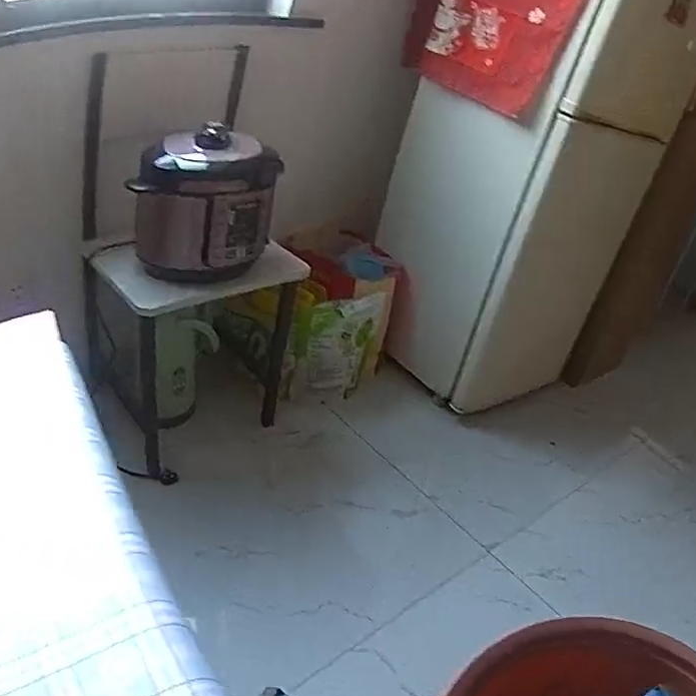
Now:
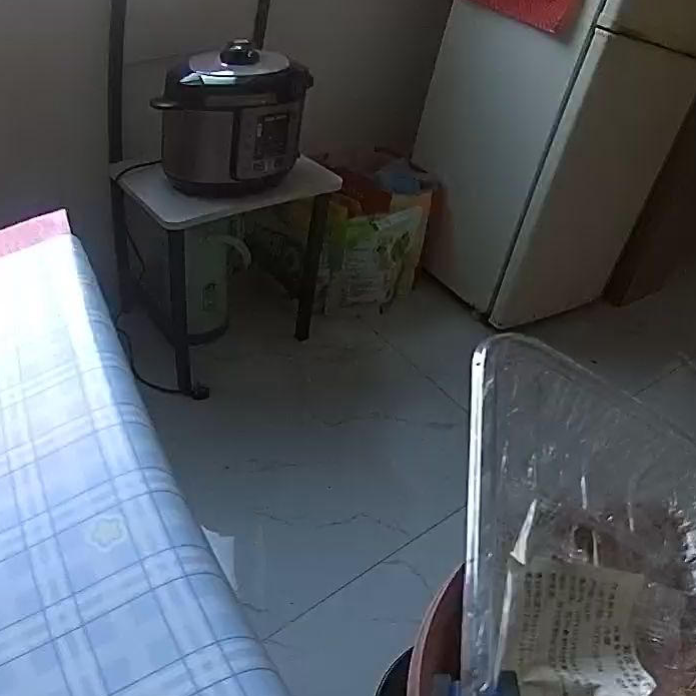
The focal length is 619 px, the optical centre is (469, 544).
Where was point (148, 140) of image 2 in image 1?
[121, 219]
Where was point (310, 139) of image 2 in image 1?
[279, 224]
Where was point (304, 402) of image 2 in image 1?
[271, 489]
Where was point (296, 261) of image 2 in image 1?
[263, 347]
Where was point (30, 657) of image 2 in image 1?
out of view
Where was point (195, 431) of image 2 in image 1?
[166, 518]
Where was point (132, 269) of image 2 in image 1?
[102, 349]
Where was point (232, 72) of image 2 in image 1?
[206, 157]
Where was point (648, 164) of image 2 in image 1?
[606, 246]
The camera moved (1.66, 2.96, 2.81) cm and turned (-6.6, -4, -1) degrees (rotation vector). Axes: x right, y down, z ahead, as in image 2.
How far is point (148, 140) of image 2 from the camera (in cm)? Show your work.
Same point in image 1: (121, 219)
Lens distortion: too large to triangulate
Depth by eye ≈ 100.1 cm
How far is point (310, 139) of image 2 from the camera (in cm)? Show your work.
Same point in image 1: (279, 224)
Lens distortion: too large to triangulate
Depth by eye ≈ 131.8 cm
